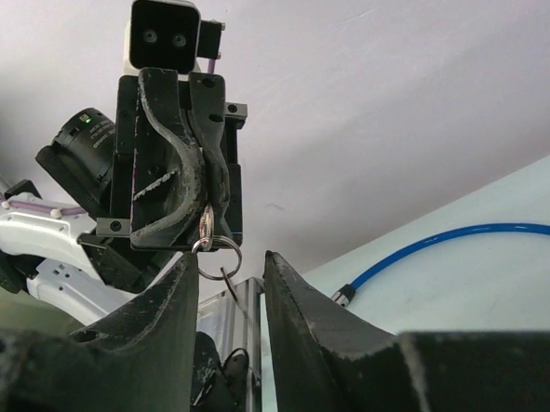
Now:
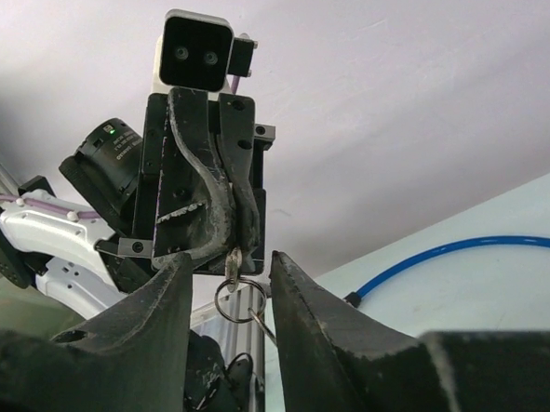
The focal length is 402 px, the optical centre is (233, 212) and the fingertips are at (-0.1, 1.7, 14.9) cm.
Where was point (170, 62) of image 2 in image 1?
[139, 46]
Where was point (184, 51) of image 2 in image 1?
[153, 34]
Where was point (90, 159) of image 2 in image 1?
[67, 148]
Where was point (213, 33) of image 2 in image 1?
[180, 15]
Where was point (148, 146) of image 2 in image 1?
[121, 127]
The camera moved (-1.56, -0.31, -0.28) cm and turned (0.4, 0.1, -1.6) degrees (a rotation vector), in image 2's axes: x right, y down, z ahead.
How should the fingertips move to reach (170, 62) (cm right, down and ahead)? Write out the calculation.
Same point in image 1: (139, 46)
Lens distortion: small
Corrected for the turn = (139, 46) rotated by (-0.4, -0.1, 1.6) degrees = (143, 47)
Shift in x = 143 - 170 = -27 px
Pixels from centre = 143 - 233 = -90 px
Depth = (focal length * move right - pixels from centre * move ahead) / shift = (402 * (-1.56) - (-90) * (-0.28)) / (-27) = (-627.12 - 25.2) / (-27) = -652.32 / (-27) = 24.2 cm
Right of the camera = (x - centre x) * depth / focal length = (170 - 233) * 24.2 / 402 = -3.8 cm
Down from the camera = (y - centre y) * depth / focal length = (62 - 212) * 24.2 / 402 = -9.0 cm
Offset = (right, down, depth) - fingertips = (-3.8, -9.0, 24.2) - (-0.1, 1.7, 14.9) = (-3.7, -10.7, 9.3) cm
Would the fingertips close on that exact spot? no
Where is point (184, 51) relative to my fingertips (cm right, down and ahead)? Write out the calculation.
Same point in image 1: (153, 34)
Lens distortion: small
Corrected for the turn = (153, 34) rotated by (-0.4, -0.1, 1.6) degrees = (157, 35)
Shift in x = 157 - 184 = -27 px
Pixels from centre = 157 - 233 = -76 px
Depth = (focal length * move right - pixels from centre * move ahead) / shift = (402 * (-1.56) - (-76) * (-0.28)) / (-27) = (-627.12 - 21.28) / (-27) = -648.4 / (-27) = 24.0 cm
Right of the camera = (x - centre x) * depth / focal length = (184 - 233) * 24.0 / 402 = -2.9 cm
Down from the camera = (y - centre y) * depth / focal length = (51 - 212) * 24.0 / 402 = -9.6 cm
Offset = (right, down, depth) - fingertips = (-2.9, -9.6, 24.0) - (-0.1, 1.7, 14.9) = (-2.8, -11.3, 9.1) cm
Would the fingertips close on that exact spot? no
